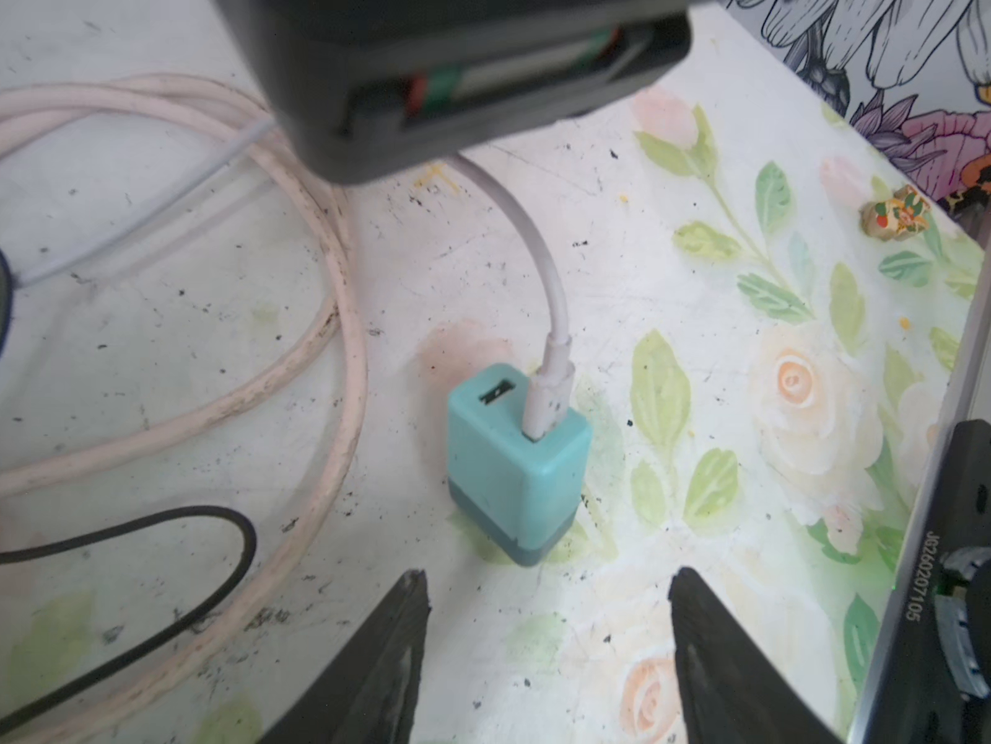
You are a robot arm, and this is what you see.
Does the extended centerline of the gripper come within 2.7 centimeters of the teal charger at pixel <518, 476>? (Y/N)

Y

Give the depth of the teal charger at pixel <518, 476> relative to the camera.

Its depth is about 11.8 centimeters.

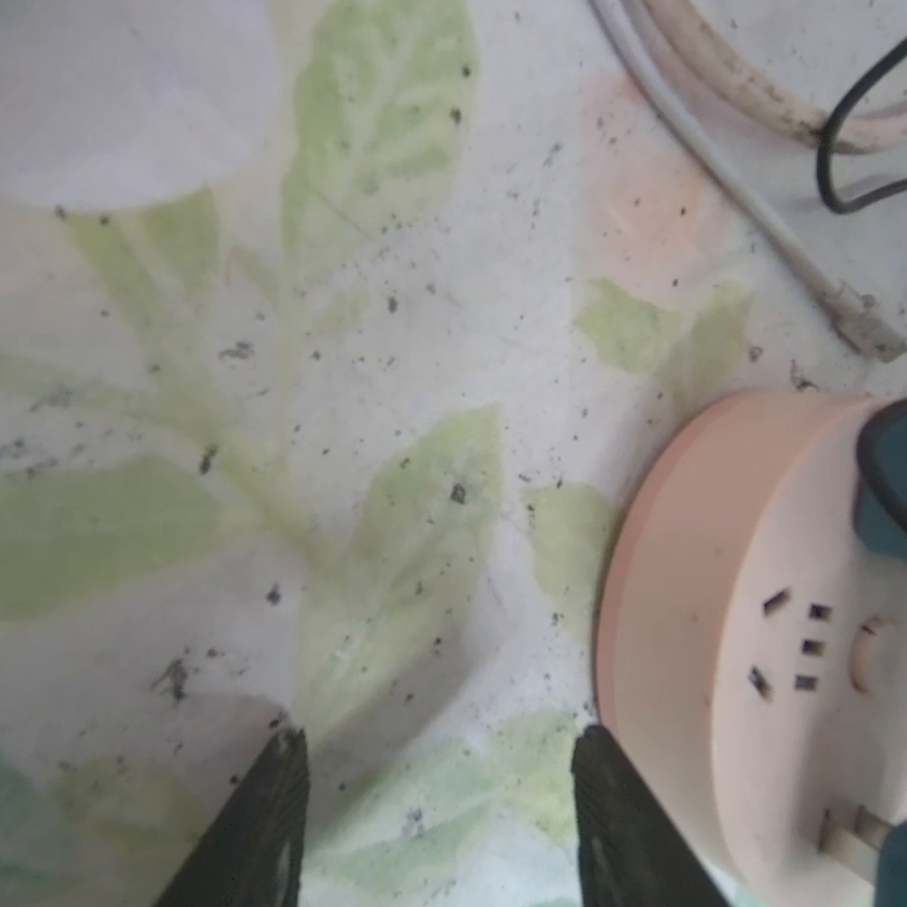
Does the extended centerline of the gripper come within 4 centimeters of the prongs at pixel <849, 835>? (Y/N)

N

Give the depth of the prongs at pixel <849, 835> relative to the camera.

Its depth is about 11.7 centimeters.

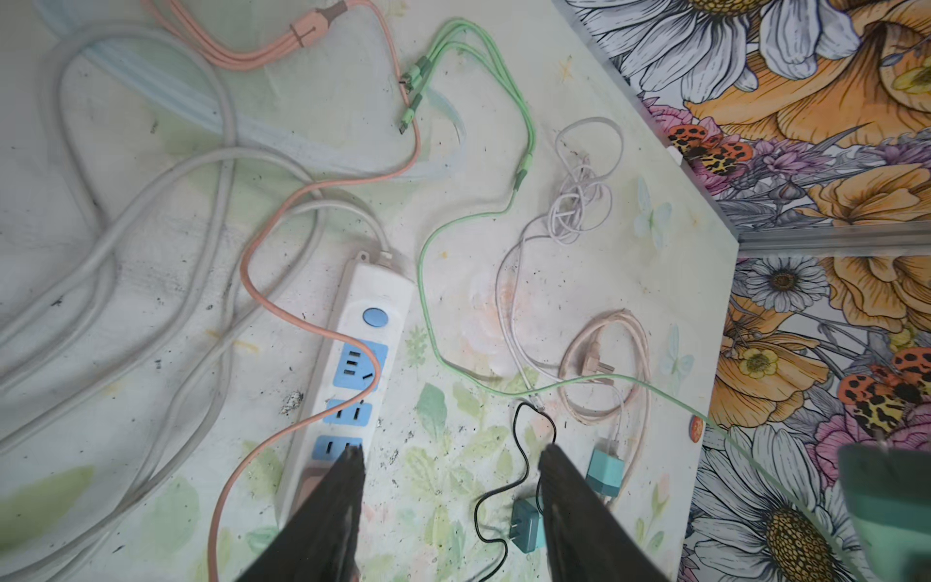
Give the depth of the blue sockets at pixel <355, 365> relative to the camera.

Its depth is about 24.1 centimeters.

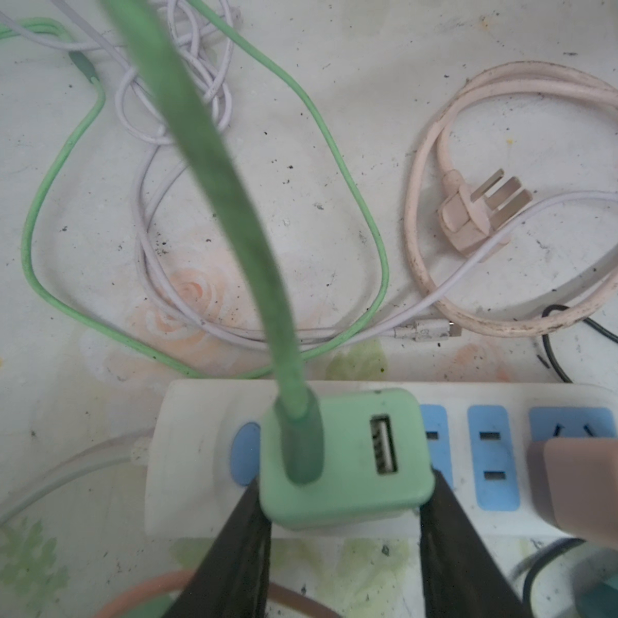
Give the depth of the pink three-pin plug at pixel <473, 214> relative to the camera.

Its depth is about 16.5 centimeters.

